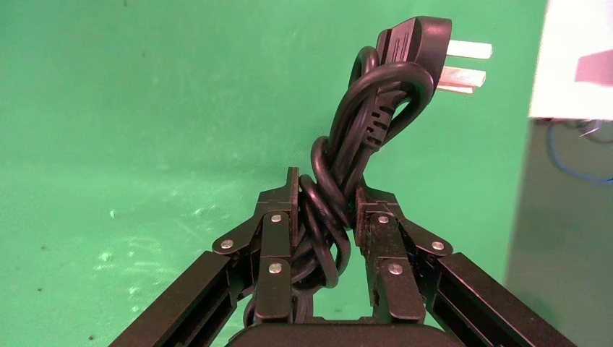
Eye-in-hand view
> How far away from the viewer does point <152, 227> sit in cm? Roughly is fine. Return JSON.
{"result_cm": 19}
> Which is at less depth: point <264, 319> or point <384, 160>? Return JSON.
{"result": "point <264, 319>"}
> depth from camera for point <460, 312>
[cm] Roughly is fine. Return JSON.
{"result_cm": 10}
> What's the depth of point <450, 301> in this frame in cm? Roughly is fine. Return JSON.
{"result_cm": 10}
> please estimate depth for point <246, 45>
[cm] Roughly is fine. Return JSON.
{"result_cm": 19}
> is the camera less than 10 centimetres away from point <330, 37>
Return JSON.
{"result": false}
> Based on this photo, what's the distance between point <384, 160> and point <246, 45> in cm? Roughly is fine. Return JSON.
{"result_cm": 12}
